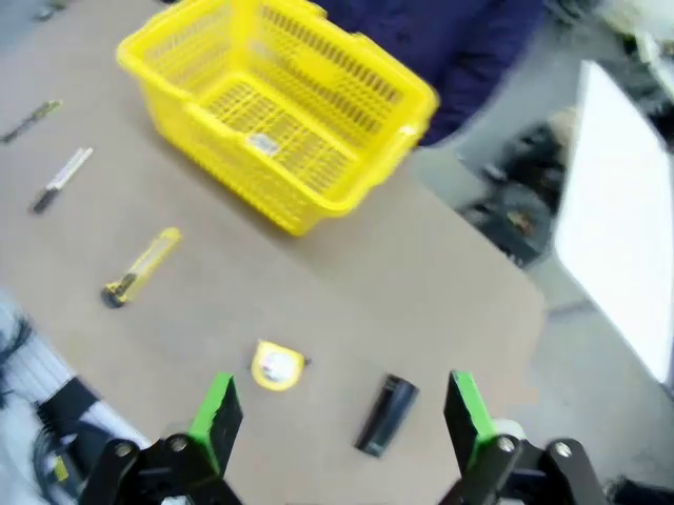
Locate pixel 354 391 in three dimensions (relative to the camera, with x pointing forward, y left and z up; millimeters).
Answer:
(521, -23, -185)

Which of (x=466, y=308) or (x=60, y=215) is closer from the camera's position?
(x=60, y=215)

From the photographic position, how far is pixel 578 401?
1794 millimetres

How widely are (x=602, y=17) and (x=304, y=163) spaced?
17.631 ft

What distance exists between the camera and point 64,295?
1.432 ft

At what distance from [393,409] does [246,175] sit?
356 mm

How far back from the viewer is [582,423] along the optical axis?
1.762 meters

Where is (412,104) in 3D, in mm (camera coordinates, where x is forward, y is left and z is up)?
(492, -103, 217)

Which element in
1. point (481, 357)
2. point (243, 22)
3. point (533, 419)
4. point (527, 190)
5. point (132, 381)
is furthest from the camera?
point (533, 419)

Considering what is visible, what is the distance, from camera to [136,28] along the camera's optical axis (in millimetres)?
585

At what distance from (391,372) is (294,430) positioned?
0.165 metres

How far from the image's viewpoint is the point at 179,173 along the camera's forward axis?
21.16 inches

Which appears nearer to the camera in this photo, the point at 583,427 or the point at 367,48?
the point at 367,48

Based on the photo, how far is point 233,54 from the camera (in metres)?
0.564

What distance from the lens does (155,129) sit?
0.544 meters

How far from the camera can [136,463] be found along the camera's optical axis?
0.080 metres

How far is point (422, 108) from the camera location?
46.7cm

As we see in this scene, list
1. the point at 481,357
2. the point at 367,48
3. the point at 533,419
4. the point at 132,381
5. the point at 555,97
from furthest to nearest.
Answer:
the point at 555,97
the point at 533,419
the point at 481,357
the point at 367,48
the point at 132,381

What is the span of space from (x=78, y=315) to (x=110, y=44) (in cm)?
51.4

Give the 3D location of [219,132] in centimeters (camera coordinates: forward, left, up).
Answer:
(37.2, 12.4, 13.5)

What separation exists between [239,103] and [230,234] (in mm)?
236

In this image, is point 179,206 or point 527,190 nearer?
point 179,206

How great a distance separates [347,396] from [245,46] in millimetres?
576
